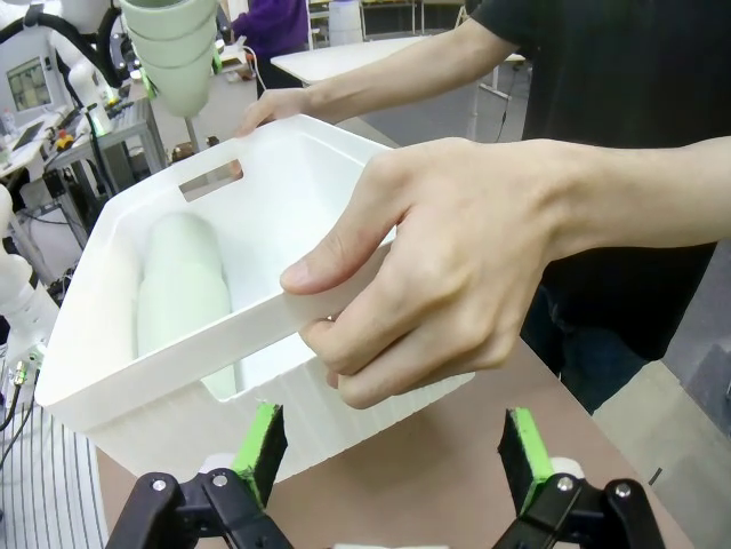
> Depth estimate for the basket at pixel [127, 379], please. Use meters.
0.163
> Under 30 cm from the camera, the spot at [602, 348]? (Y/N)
N
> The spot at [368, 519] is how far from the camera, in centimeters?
39.4
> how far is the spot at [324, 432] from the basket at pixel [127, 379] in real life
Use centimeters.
13.0
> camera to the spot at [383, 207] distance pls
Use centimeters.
15.3
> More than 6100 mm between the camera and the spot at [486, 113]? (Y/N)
N
